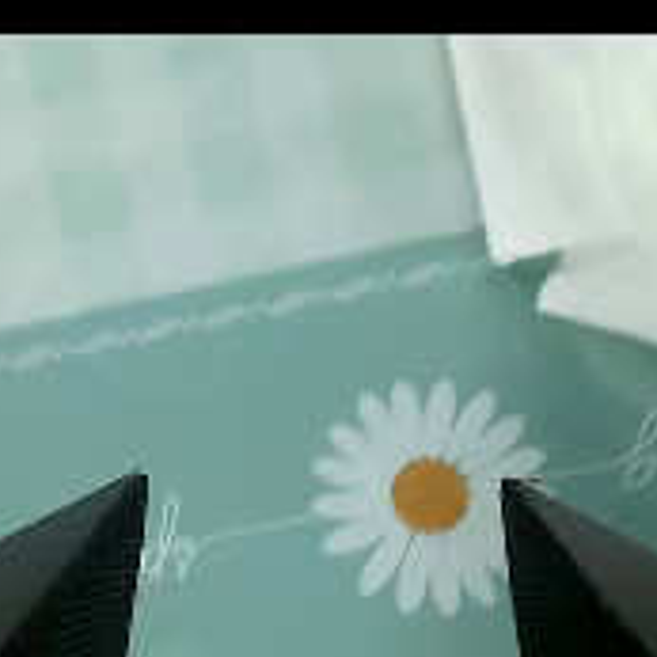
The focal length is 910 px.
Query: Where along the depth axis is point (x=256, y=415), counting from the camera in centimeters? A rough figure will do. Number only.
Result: 47
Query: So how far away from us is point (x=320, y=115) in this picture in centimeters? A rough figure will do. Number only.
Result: 48
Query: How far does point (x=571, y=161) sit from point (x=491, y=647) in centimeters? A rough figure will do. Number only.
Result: 25
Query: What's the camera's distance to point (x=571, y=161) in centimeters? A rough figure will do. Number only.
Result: 47
